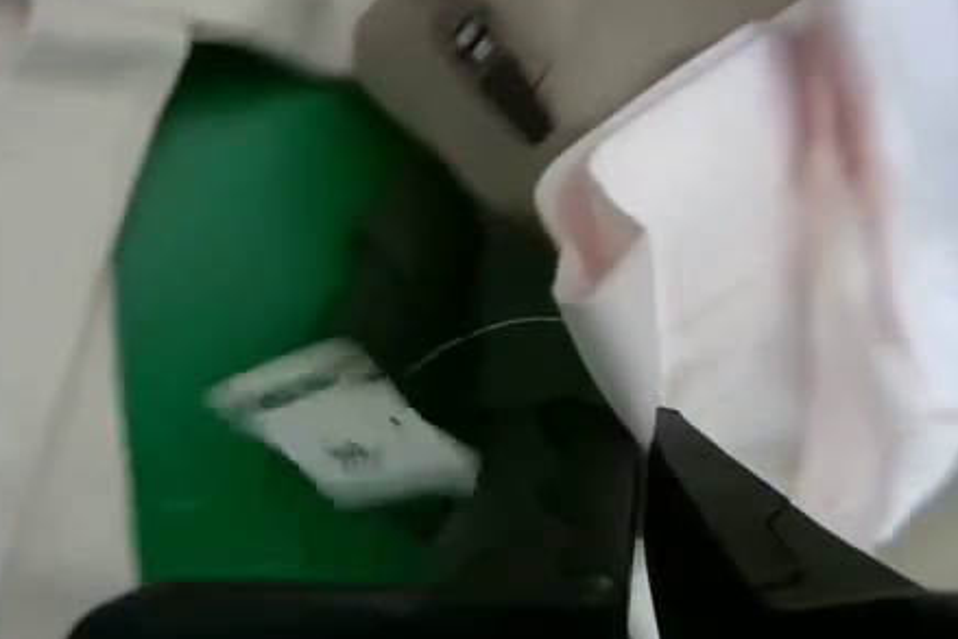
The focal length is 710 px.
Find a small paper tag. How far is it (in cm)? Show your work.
Pixel: (337, 426)
Edges: (265, 362), (442, 496)
Apparent span = √((442 - 265)² + (496 - 362)²) = 222 px
Physical span ≈ 5.0 cm
Depth = focal length · physical span / apparent span = 710 · 5.0 / 222 = 16.0 cm
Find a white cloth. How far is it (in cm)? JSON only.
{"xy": [830, 293], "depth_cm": 16.6}
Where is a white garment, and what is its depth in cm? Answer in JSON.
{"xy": [723, 334], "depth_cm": 14.8}
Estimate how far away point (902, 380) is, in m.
0.170
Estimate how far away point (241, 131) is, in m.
0.155
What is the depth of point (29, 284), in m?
0.122
